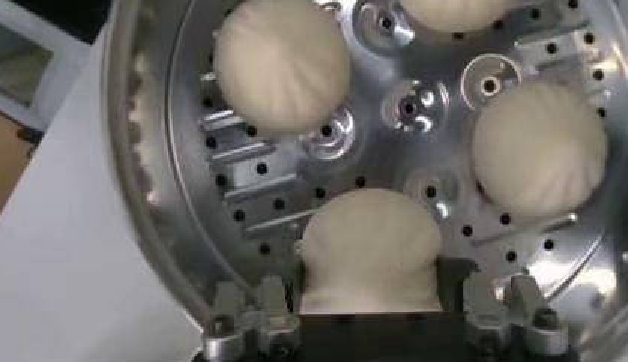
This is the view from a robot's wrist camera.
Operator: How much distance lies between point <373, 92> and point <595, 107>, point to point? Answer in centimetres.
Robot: 12.8 cm
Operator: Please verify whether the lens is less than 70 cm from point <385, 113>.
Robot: yes
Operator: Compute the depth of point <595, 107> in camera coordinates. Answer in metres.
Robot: 0.267 m
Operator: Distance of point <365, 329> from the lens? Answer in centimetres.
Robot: 16.1 cm
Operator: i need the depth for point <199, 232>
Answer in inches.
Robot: 11.5 in
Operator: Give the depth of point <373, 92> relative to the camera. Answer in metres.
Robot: 0.287 m
